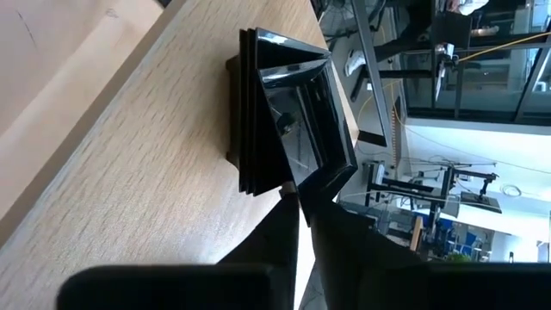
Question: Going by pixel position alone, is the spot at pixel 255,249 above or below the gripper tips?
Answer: Below.

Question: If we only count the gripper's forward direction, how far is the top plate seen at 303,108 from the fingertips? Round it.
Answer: 4 cm.

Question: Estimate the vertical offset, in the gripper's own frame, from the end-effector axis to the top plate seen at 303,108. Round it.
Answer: Up: 3 cm.

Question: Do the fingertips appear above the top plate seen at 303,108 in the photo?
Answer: No.

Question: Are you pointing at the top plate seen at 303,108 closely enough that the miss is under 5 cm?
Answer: Yes.

